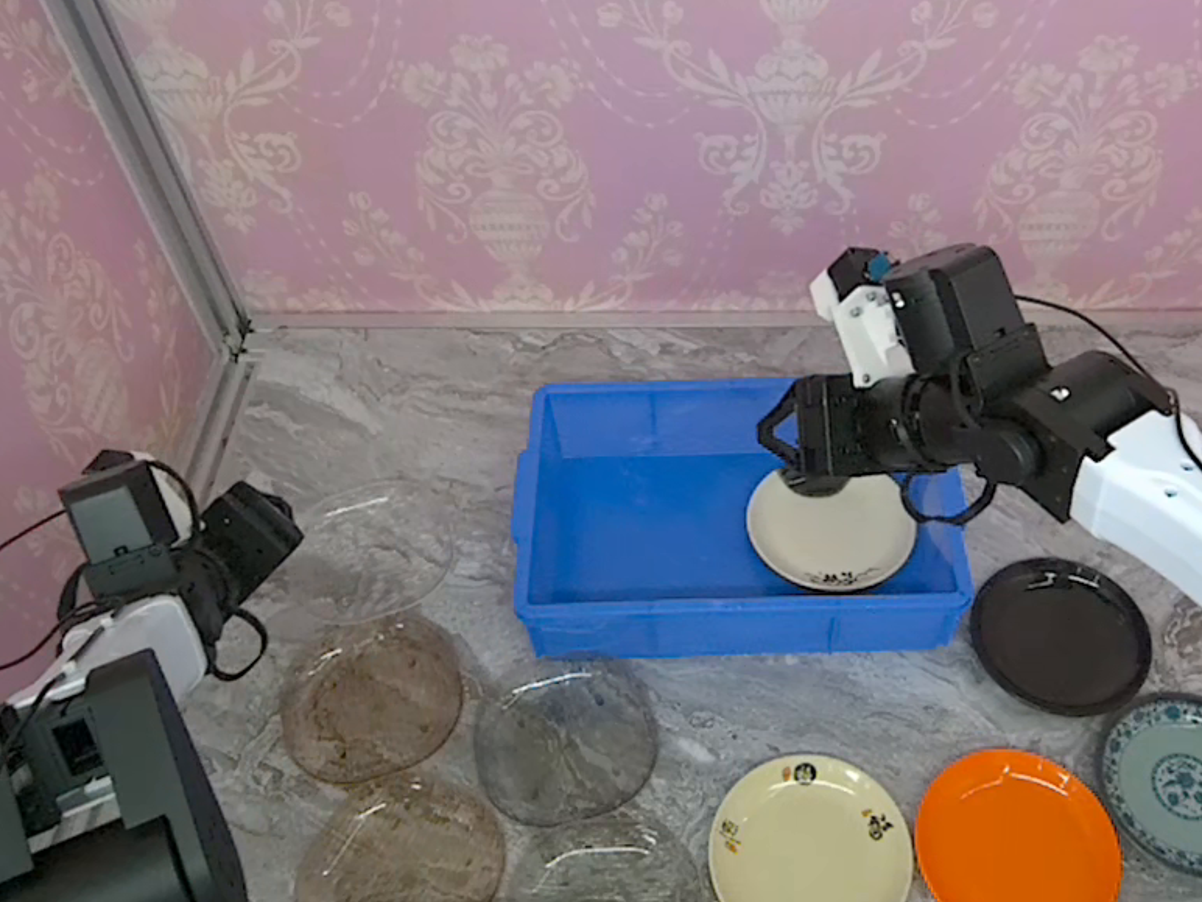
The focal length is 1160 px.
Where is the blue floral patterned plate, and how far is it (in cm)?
(1194, 784), 91.0 cm
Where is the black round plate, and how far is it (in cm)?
(1062, 637), 96.4 cm
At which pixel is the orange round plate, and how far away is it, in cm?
(1019, 854), 86.5 cm
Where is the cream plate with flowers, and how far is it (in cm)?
(810, 857), 87.3 cm
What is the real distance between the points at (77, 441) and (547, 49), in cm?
53.5
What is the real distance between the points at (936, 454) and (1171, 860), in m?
0.41
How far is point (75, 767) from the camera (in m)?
0.52
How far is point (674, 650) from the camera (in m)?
0.99
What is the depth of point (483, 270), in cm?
122.4
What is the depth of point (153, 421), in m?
1.15
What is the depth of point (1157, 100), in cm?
106.2
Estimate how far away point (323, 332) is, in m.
1.25
